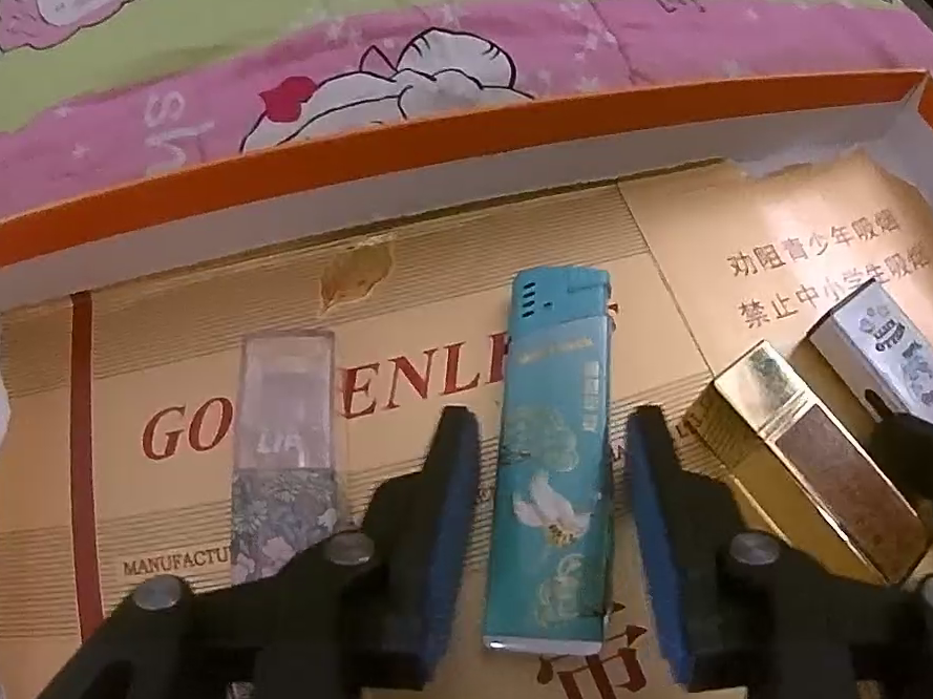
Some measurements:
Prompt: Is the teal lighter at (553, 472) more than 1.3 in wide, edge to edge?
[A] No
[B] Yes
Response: [A]

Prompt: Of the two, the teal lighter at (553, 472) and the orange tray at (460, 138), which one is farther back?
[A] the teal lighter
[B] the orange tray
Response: [B]

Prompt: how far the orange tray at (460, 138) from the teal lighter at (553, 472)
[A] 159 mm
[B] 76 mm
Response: [B]

